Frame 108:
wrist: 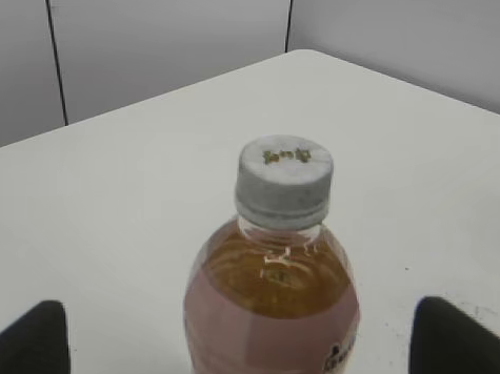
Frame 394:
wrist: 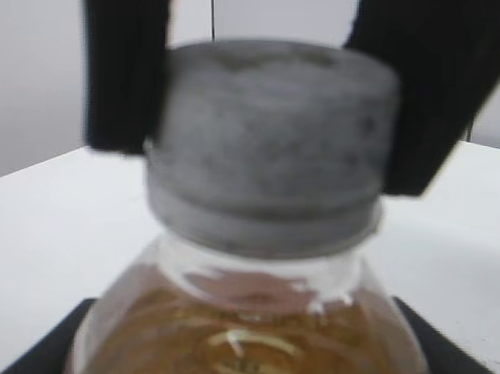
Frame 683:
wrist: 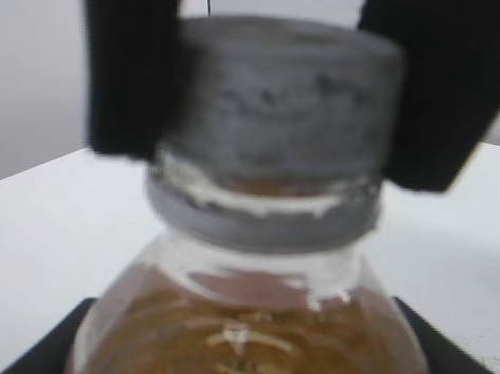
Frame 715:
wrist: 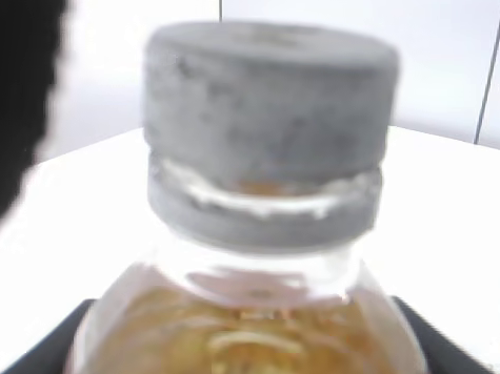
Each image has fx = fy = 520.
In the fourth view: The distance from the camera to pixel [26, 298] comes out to thirty-three centimetres.
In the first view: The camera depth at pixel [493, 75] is sixty-three centimetres.
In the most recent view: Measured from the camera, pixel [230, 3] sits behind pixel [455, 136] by seventeen centimetres.
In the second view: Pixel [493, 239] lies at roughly thirty-eight centimetres from the camera.
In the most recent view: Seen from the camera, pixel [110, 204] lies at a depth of forty-four centimetres.
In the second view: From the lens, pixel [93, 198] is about forty-five centimetres away.
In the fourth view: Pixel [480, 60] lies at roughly fifty-three centimetres from the camera.
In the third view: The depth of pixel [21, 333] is thirty centimetres.
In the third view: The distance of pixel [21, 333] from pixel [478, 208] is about thirty-four centimetres.
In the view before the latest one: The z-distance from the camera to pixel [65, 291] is thirty-three centimetres.
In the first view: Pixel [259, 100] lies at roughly sixty-three centimetres from the camera.
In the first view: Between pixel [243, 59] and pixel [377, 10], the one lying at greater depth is pixel [243, 59].
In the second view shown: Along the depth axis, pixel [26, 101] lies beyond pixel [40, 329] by thirty-three centimetres.
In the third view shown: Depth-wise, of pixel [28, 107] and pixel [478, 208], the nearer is pixel [478, 208].
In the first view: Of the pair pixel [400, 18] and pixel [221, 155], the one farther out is pixel [400, 18].
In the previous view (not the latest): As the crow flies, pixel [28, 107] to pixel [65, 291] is thirty-eight centimetres.
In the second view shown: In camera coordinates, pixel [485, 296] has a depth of thirty-two centimetres.
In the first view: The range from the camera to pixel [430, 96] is sixty-six centimetres.
